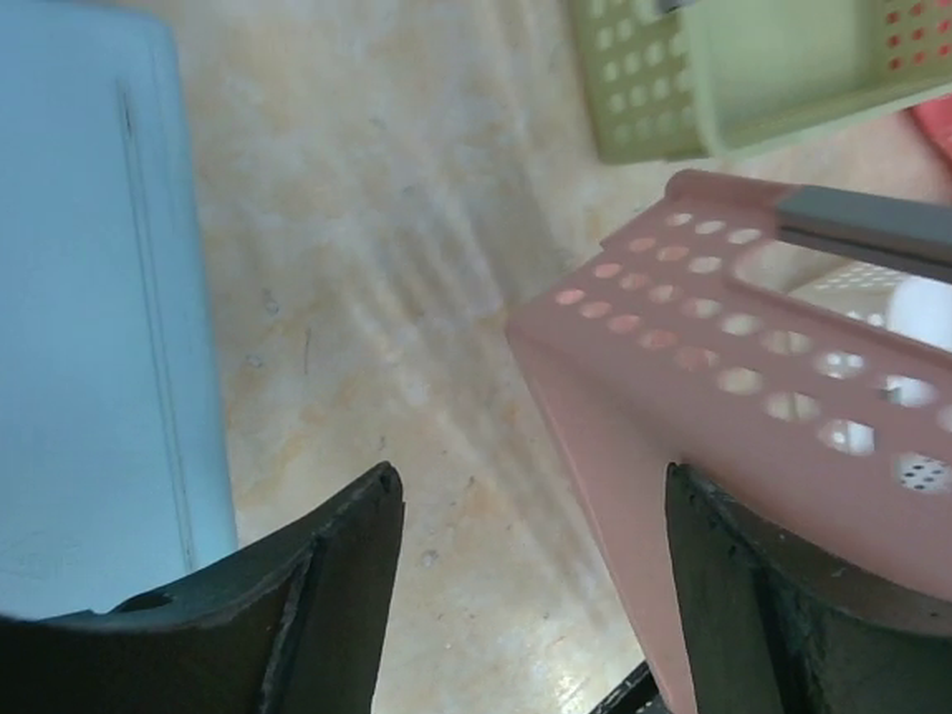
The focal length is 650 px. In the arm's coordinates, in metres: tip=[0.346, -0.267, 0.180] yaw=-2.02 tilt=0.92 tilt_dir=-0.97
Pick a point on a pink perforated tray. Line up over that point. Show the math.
Pink perforated tray: at (788, 416)
Going straight down, the gripper lands at: (337, 409)
Error right in the picture ~ 0.041 m
Error up in the picture ~ 0.016 m
Picture right, in the arm's axes = (cos(yaw), sin(yaw)) = (cos(-2.02), sin(-2.02)) = (-0.434, -0.901)
Picture up, in the arm's axes = (-sin(yaw), cos(yaw)) = (0.901, -0.434)
Move = error right * picture right + error up * picture up = 0.041 * (-0.434, -0.901) + 0.016 * (0.901, -0.434) = (-0.003, -0.044) m
New position = tip + move = (0.346, -0.267) + (-0.003, -0.044) = (0.343, -0.311) m
Length of the move = sqrt((-0.003)**2 + (-0.044)**2) = 0.044 m
Lined up before moving (within 0.02 m)? 0.044 >= 0.02, so no
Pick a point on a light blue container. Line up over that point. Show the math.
Light blue container: at (93, 332)
Going straight down, the gripper lands at: (337, 409)
Error right in the picture ~ -0.086 m
Error up in the picture ~ 0.036 m
Picture right, in the arm's axes = (cos(yaw), sin(yaw)) = (cos(-2.02), sin(-2.02)) = (-0.434, -0.901)
Picture up, in the arm's axes = (-sin(yaw), cos(yaw)) = (0.901, -0.434)
Move = error right * picture right + error up * picture up = -0.086 * (-0.434, -0.901) + 0.036 * (0.901, -0.434) = (0.070, 0.062) m
New position = tip + move = (0.346, -0.267) + (0.070, 0.062) = (0.416, -0.205) m
Length of the move = sqrt(0.070**2 + 0.062**2) = 0.094 m
Lined up before moving (within 0.02 m)? 0.094 >= 0.02, so no
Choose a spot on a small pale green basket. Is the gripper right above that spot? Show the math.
Small pale green basket: at (772, 68)
Going straight down, the gripper lands at: (337, 409)
Error right in the picture ~ 0.283 m
Error up in the picture ~ 0.200 m
Picture right, in the arm's axes = (cos(yaw), sin(yaw)) = (cos(-2.02), sin(-2.02)) = (-0.434, -0.901)
Picture up, in the arm's axes = (-sin(yaw), cos(yaw)) = (0.901, -0.434)
Move = error right * picture right + error up * picture up = 0.283 * (-0.434, -0.901) + 0.200 * (0.901, -0.434) = (0.057, -0.342) m
New position = tip + move = (0.346, -0.267) + (0.057, -0.342) = (0.403, -0.609) m
Length of the move = sqrt(0.057**2 + (-0.342)**2) = 0.347 m
Lined up (within 0.02 m)? 0.347 >= 0.02, so no
